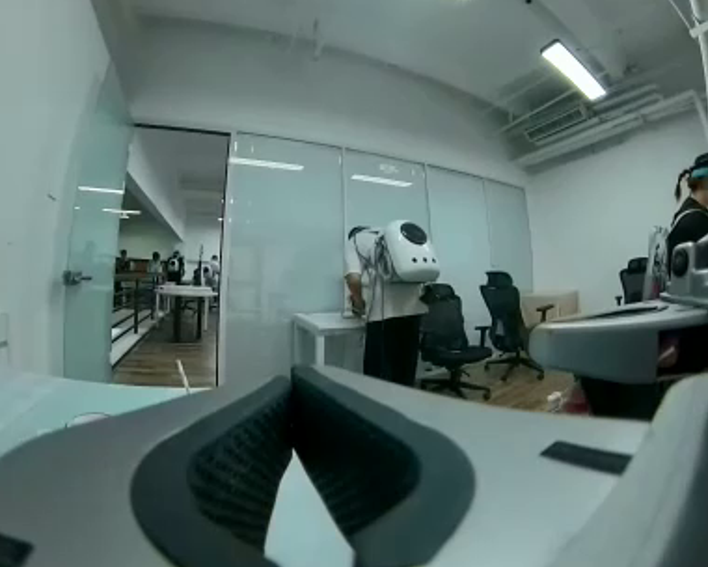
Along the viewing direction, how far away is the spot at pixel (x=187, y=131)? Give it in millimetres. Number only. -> 1811
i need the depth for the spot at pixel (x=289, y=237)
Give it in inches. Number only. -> 88.3
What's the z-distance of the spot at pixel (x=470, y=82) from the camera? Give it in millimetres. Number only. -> 2848
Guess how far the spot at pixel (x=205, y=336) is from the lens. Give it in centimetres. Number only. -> 374.2
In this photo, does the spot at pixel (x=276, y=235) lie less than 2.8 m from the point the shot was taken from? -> yes
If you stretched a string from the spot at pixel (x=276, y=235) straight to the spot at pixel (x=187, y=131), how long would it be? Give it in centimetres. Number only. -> 118.2
